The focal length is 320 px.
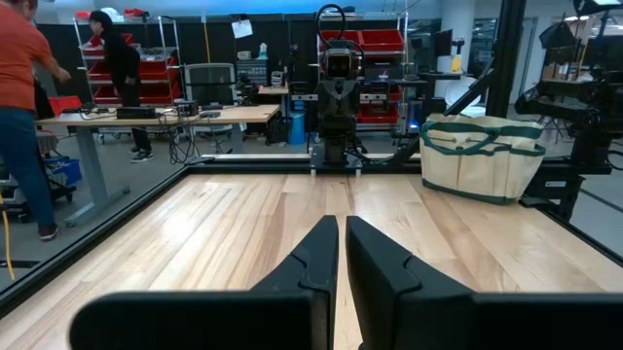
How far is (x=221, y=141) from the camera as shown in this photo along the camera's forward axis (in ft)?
11.34

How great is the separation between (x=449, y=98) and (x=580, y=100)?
3489 millimetres

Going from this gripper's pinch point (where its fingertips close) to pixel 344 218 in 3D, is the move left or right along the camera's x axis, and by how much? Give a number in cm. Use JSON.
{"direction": "right", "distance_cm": 4.2}

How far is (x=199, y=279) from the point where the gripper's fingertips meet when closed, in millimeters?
339

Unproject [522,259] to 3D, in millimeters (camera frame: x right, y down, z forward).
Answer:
(281, 110, 422)

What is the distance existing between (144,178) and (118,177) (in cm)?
29.9

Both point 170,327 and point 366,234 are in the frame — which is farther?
point 366,234

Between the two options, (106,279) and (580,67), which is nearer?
(106,279)

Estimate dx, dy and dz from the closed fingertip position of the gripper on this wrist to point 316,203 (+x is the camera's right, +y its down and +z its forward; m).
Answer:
(-0.005, 0.031, 0.497)

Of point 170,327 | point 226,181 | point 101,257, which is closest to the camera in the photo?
point 170,327

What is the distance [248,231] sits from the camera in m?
0.51

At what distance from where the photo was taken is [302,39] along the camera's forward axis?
4.71 meters

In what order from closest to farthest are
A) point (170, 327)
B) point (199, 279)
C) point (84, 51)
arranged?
point (170, 327)
point (199, 279)
point (84, 51)

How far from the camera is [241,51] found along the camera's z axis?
4.83 m

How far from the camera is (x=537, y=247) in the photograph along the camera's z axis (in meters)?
0.45

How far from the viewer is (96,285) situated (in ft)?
1.25

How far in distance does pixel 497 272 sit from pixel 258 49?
5018 millimetres

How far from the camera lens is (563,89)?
0.82 m

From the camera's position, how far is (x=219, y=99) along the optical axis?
313.8 cm

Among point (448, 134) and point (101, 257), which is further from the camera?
point (448, 134)

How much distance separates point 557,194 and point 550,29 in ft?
17.67

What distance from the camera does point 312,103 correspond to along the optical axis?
2.073 ft

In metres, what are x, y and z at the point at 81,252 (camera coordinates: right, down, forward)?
(-0.332, 0.106, 0.444)

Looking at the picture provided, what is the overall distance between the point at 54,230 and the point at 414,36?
4.68m

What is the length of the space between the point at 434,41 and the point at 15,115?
4215 millimetres

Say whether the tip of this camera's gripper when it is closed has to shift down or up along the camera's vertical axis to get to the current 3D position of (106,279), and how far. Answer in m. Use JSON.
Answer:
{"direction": "down", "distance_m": 0.110}

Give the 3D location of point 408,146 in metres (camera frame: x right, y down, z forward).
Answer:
(0.221, -0.074, 0.739)
